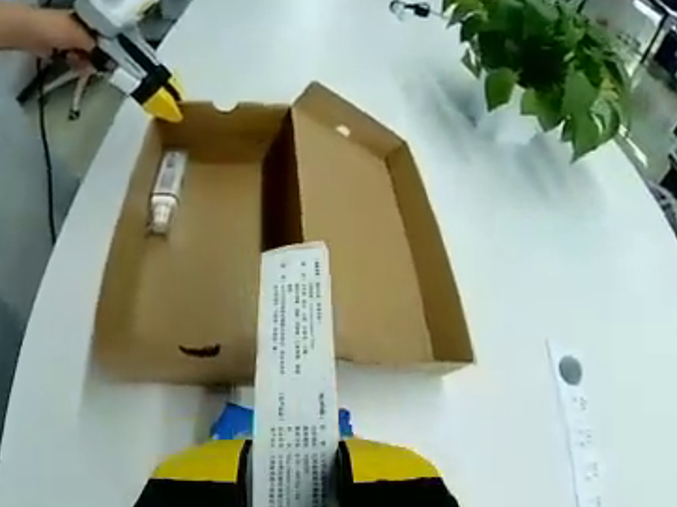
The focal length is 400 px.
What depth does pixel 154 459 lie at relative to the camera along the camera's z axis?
0.854 feet

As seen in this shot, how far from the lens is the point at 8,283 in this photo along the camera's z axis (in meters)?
0.314

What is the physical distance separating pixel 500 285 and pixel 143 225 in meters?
0.410

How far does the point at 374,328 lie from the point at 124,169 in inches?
14.26

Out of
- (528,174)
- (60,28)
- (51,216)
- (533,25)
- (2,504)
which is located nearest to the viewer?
(2,504)

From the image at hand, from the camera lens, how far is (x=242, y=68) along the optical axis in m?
0.639

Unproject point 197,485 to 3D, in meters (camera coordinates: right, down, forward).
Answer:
(-0.032, 0.055, 0.077)

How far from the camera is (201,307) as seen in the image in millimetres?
350

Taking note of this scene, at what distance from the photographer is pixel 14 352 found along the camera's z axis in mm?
303

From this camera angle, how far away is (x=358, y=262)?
34.7 centimetres

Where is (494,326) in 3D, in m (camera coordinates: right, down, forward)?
(0.177, 0.080, 0.416)

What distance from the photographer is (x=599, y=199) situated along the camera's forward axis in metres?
0.658

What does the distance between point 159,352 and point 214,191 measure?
0.791 ft

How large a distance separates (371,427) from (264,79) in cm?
56.7

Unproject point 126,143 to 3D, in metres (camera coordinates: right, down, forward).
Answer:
(-0.284, -0.154, 0.466)

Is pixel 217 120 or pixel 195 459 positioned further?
pixel 217 120

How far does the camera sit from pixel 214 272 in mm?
376

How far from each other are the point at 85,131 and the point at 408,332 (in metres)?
1.859

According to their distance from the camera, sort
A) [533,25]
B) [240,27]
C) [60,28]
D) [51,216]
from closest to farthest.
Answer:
[60,28] < [51,216] < [533,25] < [240,27]

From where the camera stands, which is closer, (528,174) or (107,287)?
(107,287)

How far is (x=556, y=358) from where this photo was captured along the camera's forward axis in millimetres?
409

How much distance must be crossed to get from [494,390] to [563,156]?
584mm
